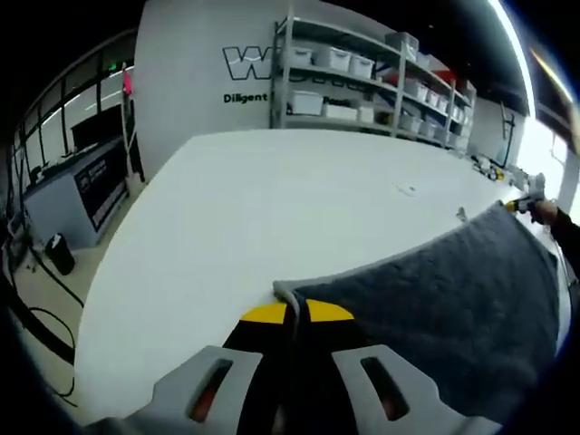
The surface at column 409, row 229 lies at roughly 8.3 inches from the camera.
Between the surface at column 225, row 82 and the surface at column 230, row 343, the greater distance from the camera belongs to the surface at column 225, row 82.
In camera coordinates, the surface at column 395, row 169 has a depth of 15.9 inches.
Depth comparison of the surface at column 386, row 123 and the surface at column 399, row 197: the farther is the surface at column 386, row 123.
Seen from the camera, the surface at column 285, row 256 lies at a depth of 6.6 inches.
